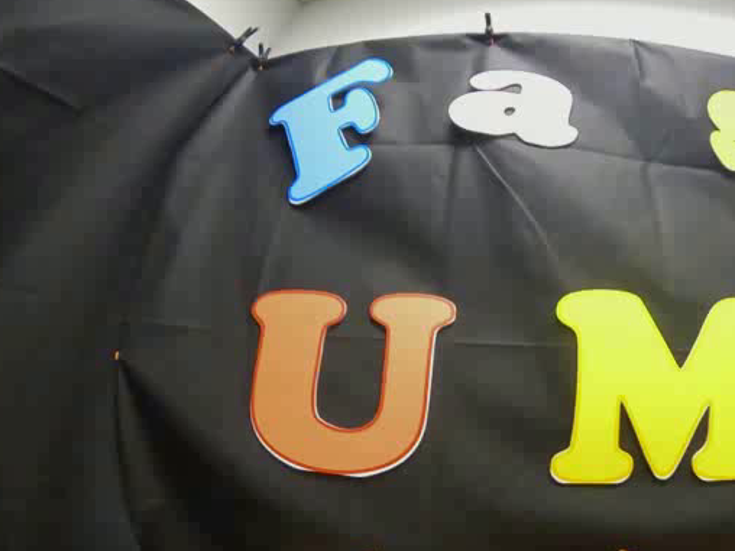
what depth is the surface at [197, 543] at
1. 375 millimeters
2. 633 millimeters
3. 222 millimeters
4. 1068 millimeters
2
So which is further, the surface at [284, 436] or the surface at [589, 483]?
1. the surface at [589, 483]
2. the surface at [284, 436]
2
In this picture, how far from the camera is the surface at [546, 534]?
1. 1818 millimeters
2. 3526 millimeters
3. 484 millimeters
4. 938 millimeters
3
